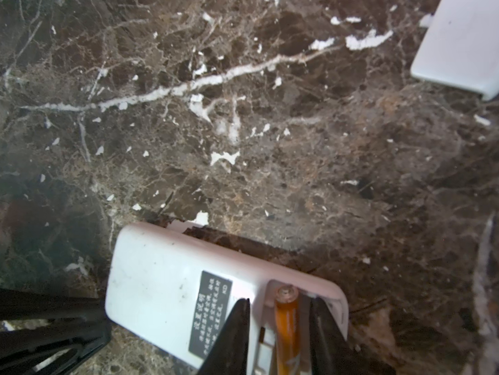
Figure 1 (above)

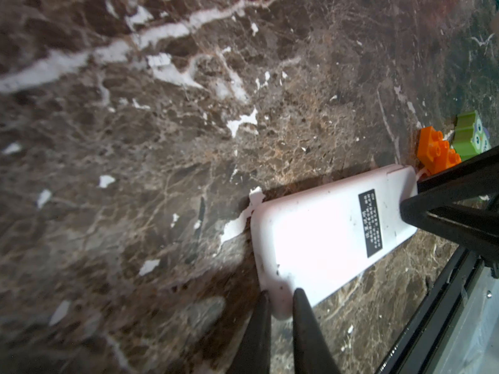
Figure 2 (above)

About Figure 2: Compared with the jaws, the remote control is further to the right in the image.
